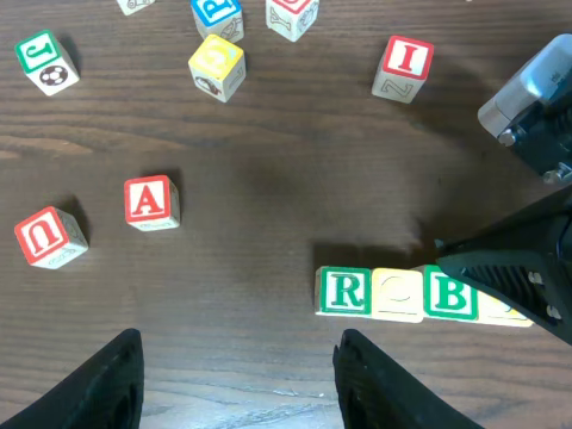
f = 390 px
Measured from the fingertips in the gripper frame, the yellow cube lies 0.013 metres left, 0.046 metres up and 0.221 metres forward.
